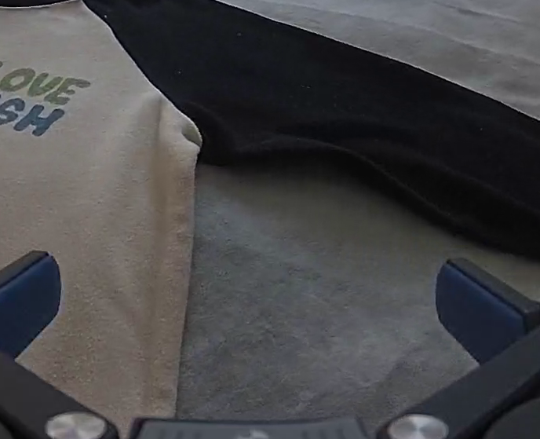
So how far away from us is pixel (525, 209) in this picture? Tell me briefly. About 295 millimeters.
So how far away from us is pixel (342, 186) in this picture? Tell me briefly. About 306 millimeters.
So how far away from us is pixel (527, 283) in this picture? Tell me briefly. About 275 millimeters.
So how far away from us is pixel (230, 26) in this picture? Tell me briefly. About 399 millimeters.
